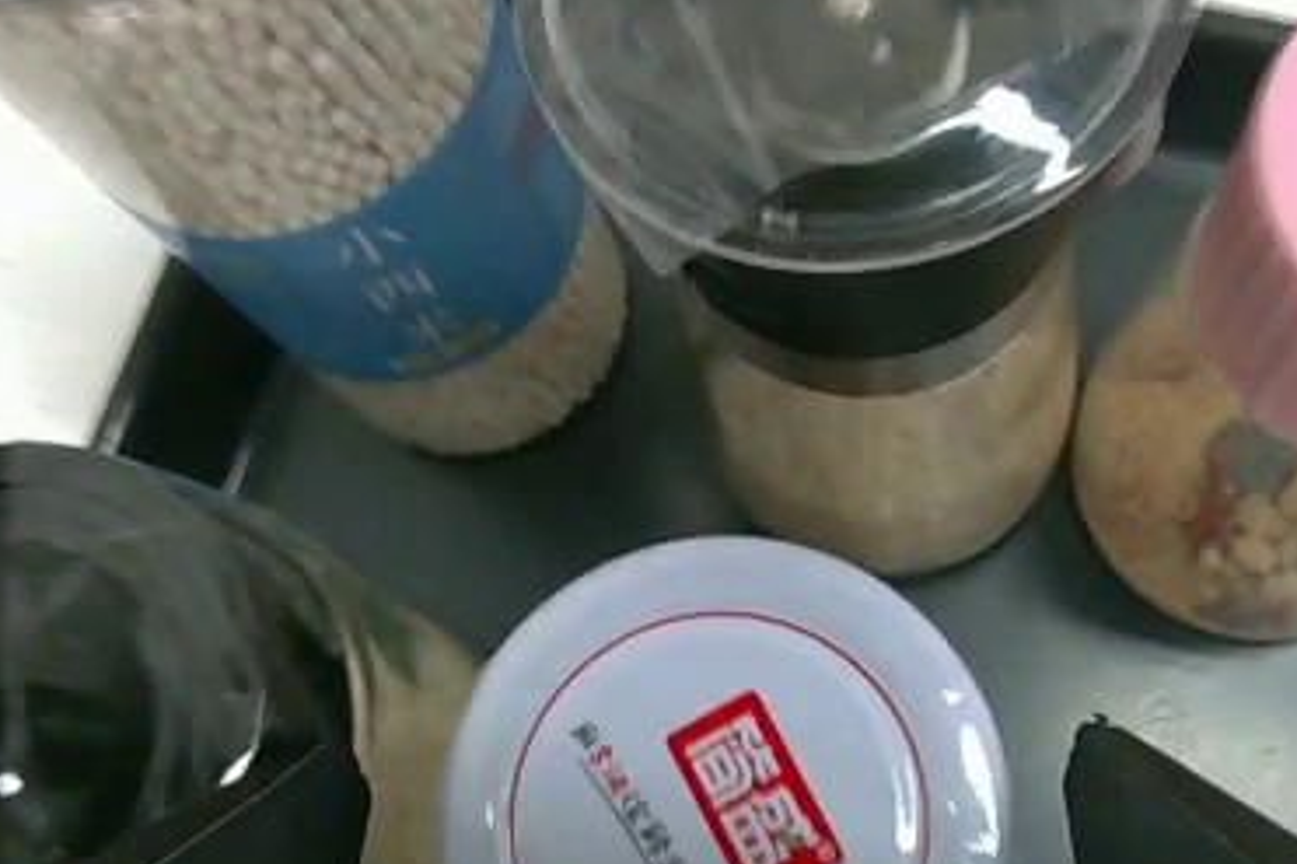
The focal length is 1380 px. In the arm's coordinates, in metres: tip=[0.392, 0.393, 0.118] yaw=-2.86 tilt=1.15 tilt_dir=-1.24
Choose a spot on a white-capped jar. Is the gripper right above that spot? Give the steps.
White-capped jar: pixel (725, 841)
Going straight down, the gripper lands at: (711, 767)
Gap right in the image ≈ 0.003 m
Gap up in the image ≈ -0.009 m
Image right, in the arm's axes = (cos(yaw), sin(yaw)) = (cos(-2.86), sin(-2.86)) = (-0.961, -0.278)
Image up, in the arm's axes = (-sin(yaw), cos(yaw)) = (0.278, -0.961)
Move = gap right × image right + gap up × image up = 0.003 × (-0.961, -0.278) + (-0.009) × (0.278, -0.961) = (-0.005, 0.008) m
Goal = tip + move = (0.392, 0.393) + (-0.005, 0.008) = (0.387, 0.401) m
Distance to move = √((-0.005)² + 0.008²) = 0.009 m
Lined up (within 0.02 m)? 0.009 < 0.02, so yes
